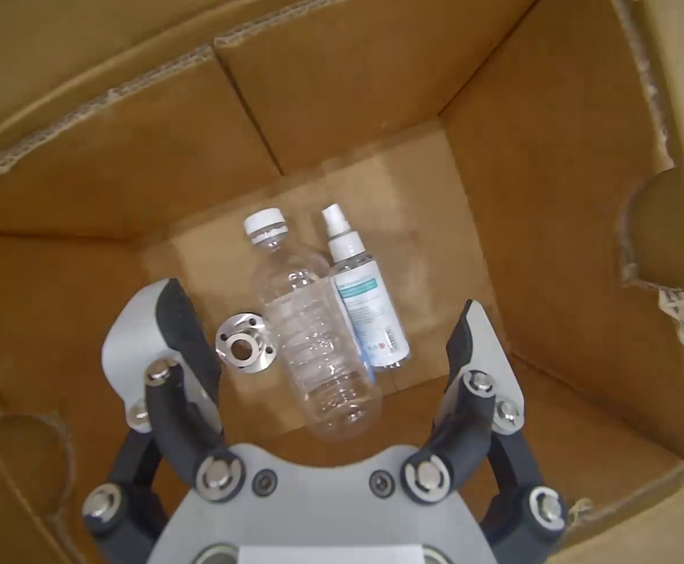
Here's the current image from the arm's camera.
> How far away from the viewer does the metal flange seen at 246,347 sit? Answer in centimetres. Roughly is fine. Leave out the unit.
23
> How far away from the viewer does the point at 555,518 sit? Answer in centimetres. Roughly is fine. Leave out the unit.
6
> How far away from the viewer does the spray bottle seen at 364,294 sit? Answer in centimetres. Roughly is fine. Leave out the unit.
20
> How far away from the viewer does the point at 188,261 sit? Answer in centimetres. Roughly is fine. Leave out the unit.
23
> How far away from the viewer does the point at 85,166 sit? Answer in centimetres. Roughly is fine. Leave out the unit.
11
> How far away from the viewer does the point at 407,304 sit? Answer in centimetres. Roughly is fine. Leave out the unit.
24
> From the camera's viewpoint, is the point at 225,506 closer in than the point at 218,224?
yes
